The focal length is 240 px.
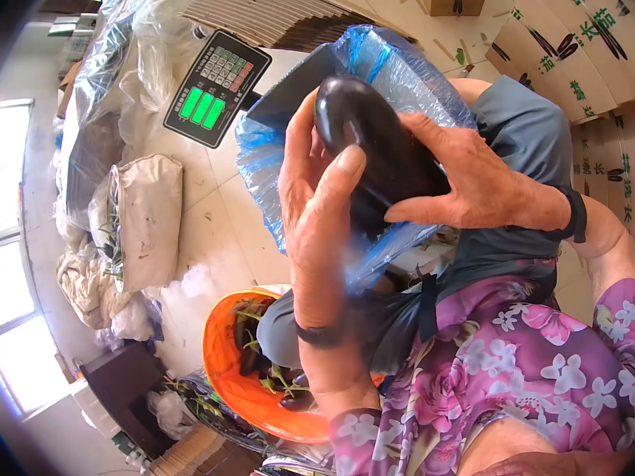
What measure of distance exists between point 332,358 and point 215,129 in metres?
0.50

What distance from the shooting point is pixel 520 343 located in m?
0.17

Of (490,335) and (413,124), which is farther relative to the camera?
(490,335)

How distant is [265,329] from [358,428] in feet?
0.68

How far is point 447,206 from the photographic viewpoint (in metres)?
0.17

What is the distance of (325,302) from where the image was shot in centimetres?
23.5

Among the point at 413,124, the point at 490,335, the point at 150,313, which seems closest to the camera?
the point at 413,124

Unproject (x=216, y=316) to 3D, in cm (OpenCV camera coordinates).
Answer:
(-33.7, 26.2, 73.0)

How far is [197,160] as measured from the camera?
91.0cm

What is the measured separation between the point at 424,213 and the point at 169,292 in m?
1.43

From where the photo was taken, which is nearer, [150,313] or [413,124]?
[413,124]

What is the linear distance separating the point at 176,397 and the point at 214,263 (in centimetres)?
140.1

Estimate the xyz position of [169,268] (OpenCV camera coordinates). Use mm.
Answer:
(-702, 151, 994)

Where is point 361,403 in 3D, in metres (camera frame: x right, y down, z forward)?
(0.051, 0.214, 0.258)

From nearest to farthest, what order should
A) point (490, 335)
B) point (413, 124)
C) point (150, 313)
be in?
1. point (413, 124)
2. point (490, 335)
3. point (150, 313)

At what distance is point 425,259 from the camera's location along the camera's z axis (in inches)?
25.51

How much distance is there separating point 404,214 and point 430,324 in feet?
0.84

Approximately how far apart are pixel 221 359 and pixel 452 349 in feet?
2.73

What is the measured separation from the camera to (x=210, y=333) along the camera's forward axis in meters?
0.75

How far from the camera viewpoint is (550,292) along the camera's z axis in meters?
0.27

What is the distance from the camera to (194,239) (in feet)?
3.25

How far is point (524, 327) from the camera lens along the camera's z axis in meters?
0.18
